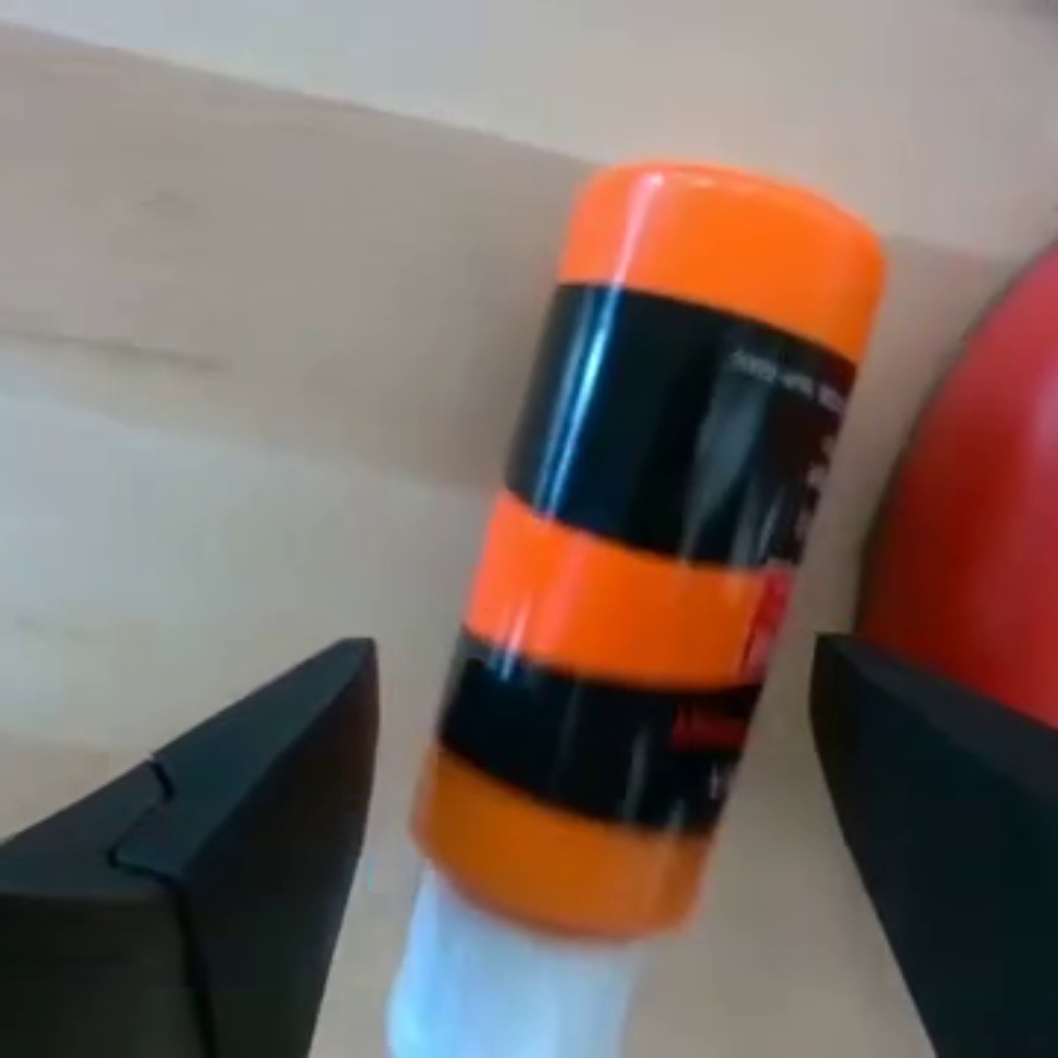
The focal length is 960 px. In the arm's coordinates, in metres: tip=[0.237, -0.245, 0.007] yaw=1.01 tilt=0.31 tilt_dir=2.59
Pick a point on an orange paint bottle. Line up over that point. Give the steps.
Orange paint bottle: pixel (656, 530)
Going straight down, the gripper lands at: (620, 683)
Gap right in the picture ≈ 0.002 m
Gap up in the picture ≈ 0.019 m
Picture right, in the arm's axes = (cos(yaw), sin(yaw)) = (cos(1.01), sin(1.01)) = (0.532, 0.847)
Picture up, in the arm's axes = (-sin(yaw), cos(yaw)) = (-0.847, 0.532)
Move = gap right · picture right + gap up · picture up = 0.002 · (0.532, 0.847) + 0.019 · (-0.847, 0.532) = (-0.015, 0.012) m
Target = tip + move = (0.237, -0.245) + (-0.015, 0.012) = (0.222, -0.233) m
Distance to move = √((-0.015)² + 0.012²) = 0.019 m
Lined up already (within 0.02 m)? 0.019 < 0.02, so yes
